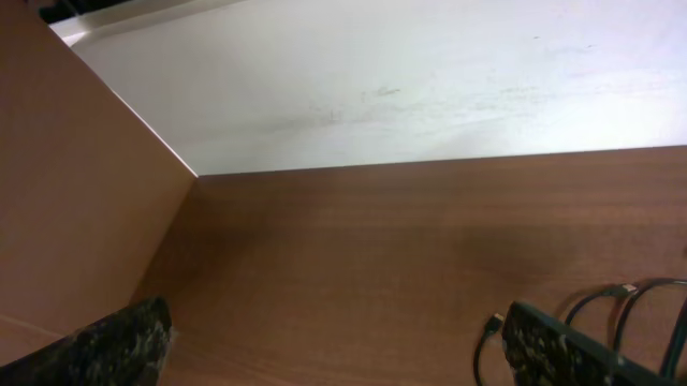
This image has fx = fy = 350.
I want the one farther from the camera, the table near <354, 257> or the spot at pixel <223, 206>.
=> The spot at pixel <223, 206>.
how far is it the table near <354, 257> to the spot at pixel <67, 226>
(Unit: millimeters)
=> 499 mm.
Relative to the camera, is the spot at pixel <304, 31> nearer than the spot at pixel <67, 226>?
=> Yes.
How far back from the lens is the spot at pixel <625, 332>? (Unit: millimeters)
=> 423 mm.
The spot at pixel <596, 20> and the spot at pixel <608, 150>: which is further from the camera?
=> The spot at pixel <608, 150>.
how far the spot at pixel <223, 206> from the spot at pixel <625, 332>
(Unit: millimeters)
=> 725 mm.
How far does the spot at pixel <517, 184> lie from the point of view of this shot? (Unit: millimeters)
=> 595 mm.
